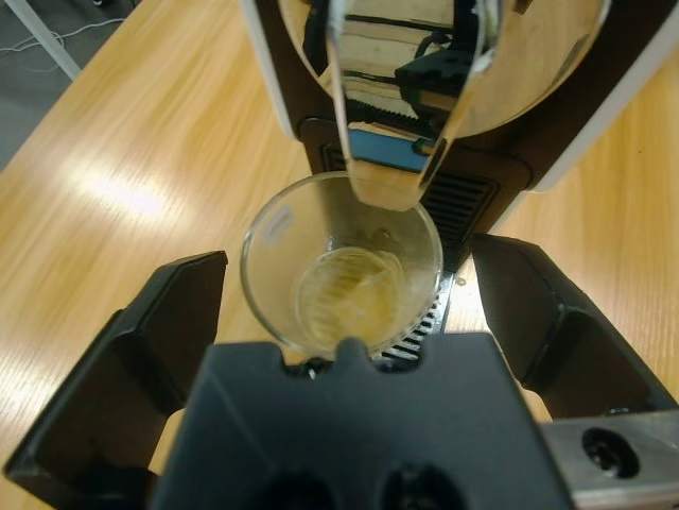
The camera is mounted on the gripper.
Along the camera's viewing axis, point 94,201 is 0.260 m out.
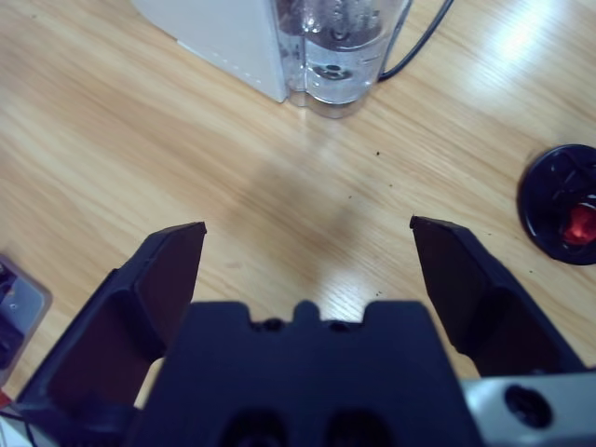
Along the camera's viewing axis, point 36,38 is 0.278 m out.
